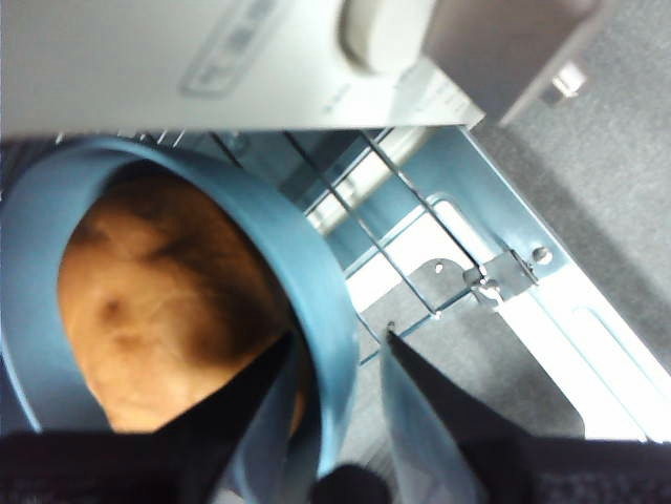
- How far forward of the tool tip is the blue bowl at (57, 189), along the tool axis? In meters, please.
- about 0.019 m
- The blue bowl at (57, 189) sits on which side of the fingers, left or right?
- left
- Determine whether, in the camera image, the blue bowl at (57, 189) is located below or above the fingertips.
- above
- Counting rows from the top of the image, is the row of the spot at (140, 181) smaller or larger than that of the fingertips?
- smaller
